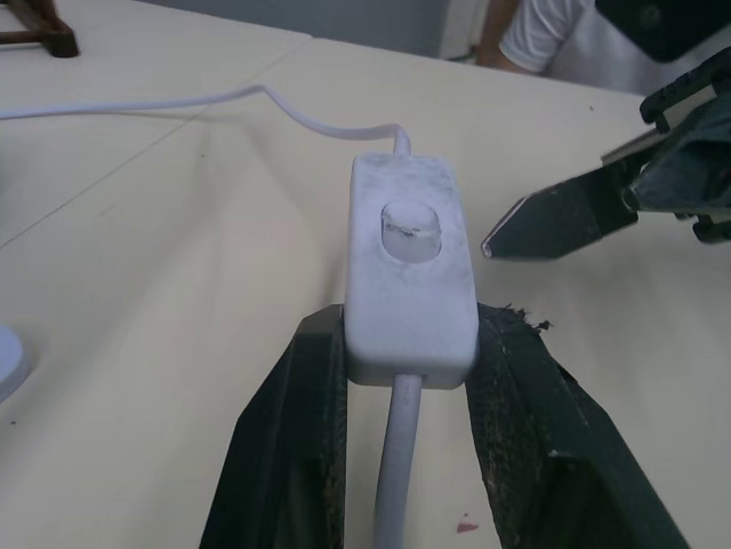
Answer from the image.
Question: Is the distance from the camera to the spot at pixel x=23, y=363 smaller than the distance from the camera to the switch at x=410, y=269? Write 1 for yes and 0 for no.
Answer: 0

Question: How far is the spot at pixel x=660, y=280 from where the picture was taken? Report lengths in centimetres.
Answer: 24.6 centimetres

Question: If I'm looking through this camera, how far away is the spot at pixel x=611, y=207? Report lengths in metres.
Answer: 0.166 metres

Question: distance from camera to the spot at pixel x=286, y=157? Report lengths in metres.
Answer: 0.301 metres

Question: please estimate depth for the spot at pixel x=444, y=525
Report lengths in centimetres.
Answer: 14.2 centimetres

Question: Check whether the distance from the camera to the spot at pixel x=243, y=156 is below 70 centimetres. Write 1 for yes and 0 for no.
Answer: 1

